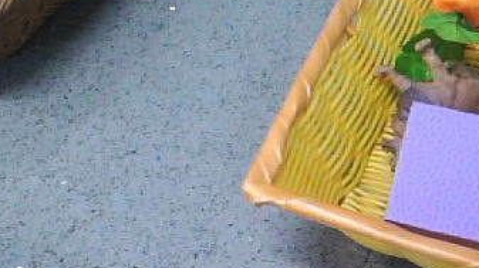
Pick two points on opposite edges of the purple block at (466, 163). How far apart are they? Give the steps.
True size ≈ 5.9 cm
Opposite edges: (450, 234), (477, 115)
Size in the image = √((477 - 450)² + (234 - 115)²) = 122 px
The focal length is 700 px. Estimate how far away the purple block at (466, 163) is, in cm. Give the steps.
Depth = focal length × true size / size in the image = 700 × 5.9 / 122 = 33.9 cm
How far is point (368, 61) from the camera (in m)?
0.432
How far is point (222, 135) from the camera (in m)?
0.449
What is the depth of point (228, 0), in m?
0.538
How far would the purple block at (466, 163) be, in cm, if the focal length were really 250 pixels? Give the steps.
Depth = focal length × true size / size in the image = 250 × 5.9 / 122 = 12.1 cm
